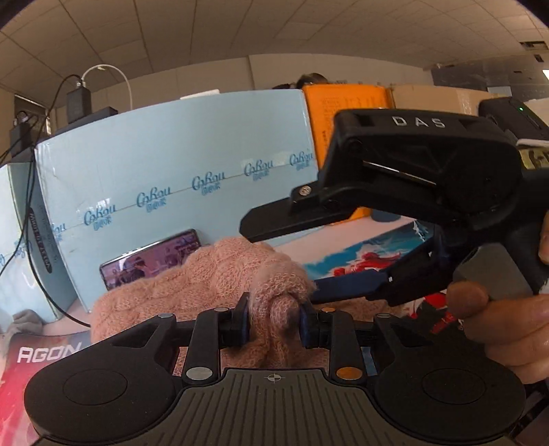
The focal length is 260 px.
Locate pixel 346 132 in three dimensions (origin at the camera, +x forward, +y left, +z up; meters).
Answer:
(0.076, -0.023, 0.034)

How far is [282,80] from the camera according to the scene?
366.2 cm

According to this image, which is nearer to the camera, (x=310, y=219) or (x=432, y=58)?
(x=310, y=219)

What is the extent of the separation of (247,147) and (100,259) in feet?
0.951

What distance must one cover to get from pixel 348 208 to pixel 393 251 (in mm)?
285

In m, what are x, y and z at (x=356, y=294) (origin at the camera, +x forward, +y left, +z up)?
(0.163, -0.054, -0.039)

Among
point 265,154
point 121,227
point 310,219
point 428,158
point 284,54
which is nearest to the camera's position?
point 428,158

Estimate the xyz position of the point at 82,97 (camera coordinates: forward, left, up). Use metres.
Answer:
(0.297, 0.331, 0.240)

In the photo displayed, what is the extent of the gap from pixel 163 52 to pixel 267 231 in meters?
3.791

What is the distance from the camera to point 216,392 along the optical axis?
2.07 inches

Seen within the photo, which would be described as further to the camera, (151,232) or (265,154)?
(265,154)

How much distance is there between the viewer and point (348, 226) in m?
0.492

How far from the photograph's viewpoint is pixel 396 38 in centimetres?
289.1

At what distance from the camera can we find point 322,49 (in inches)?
137.02

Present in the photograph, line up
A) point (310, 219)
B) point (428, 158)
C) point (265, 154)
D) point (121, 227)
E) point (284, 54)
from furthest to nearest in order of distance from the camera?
point (284, 54) > point (265, 154) > point (121, 227) > point (310, 219) > point (428, 158)

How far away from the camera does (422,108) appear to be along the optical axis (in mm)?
445

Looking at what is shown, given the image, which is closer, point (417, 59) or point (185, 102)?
point (185, 102)

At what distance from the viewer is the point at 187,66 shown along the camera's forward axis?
321.9 cm

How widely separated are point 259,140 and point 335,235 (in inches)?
8.42

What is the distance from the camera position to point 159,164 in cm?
33.6

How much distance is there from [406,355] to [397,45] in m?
5.070

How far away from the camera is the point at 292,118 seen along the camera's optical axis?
42.7 cm

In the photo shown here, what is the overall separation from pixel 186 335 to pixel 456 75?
6.352 meters
